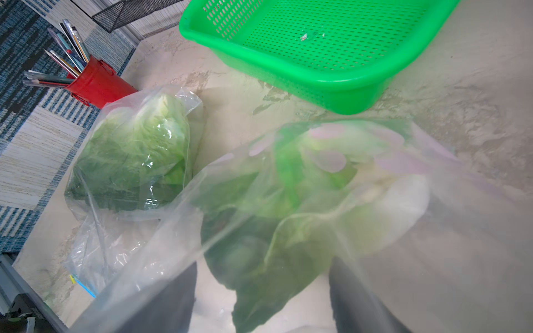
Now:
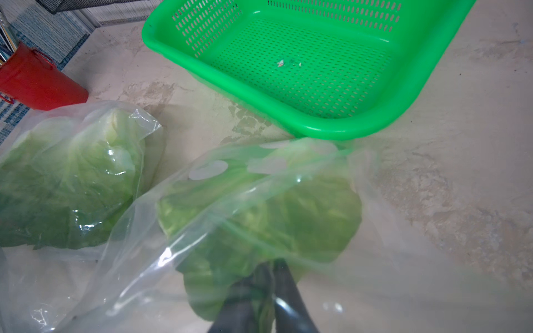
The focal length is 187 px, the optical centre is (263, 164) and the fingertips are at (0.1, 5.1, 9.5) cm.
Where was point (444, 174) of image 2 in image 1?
[494, 102]
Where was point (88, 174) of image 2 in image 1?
[150, 141]
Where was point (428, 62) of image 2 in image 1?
out of view
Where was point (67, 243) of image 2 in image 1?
[140, 193]
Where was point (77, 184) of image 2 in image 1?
[143, 148]
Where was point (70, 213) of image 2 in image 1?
[140, 169]
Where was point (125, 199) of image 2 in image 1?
[178, 159]
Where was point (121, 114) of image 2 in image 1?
[169, 94]
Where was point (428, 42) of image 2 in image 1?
out of view
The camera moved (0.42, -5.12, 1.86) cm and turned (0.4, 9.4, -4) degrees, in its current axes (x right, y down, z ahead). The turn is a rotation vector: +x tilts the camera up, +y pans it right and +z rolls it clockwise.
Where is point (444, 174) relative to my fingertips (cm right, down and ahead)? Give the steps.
In image 1: (494, 102)
Lens distortion: small, but non-square pixels can throw off triangulation
Depth ~ 20.2 cm
Right of the camera = (x - centre x) * depth / focal length = (444 - 263) * 20.2 / 187 = 19.6 cm
Down from the camera = (y - centre y) * depth / focal length = (174 - 164) * 20.2 / 187 = 1.1 cm
From the fingertips = (right, down, depth) - fingertips = (19.6, 1.1, 20.2) - (0.1, 5.1, 9.5) = (19.5, -4.0, 10.7) cm
Between the fingers? no
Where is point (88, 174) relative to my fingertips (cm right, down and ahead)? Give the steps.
In image 1: (150, 141)
Lens distortion: small
With the camera's turn undone = (150, 141) rotated by (-0.4, -9.4, 4) degrees = (105, 130)
Shift in y = 130 - 174 = -44 px
Pixels from centre = 130 - 164 = -34 px
Depth = (focal length * move down - pixels from centre * move ahead) / shift = (187 * (-5.12) - (-34) * 1.86) / (-44) = (-957.44 - (-63.24)) / (-44) = -894.2 / (-44) = 20.3 cm
Right of the camera = (x - centre x) * depth / focal length = (88 - 263) * 20.3 / 187 = -19.0 cm
Down from the camera = (y - centre y) * depth / focal length = (174 - 164) * 20.3 / 187 = 1.1 cm
From the fingertips = (right, down, depth) - fingertips = (-19.0, 1.1, 20.3) - (0.1, 5.1, 9.5) = (-19.1, -4.0, 10.8) cm
Between the fingers? no
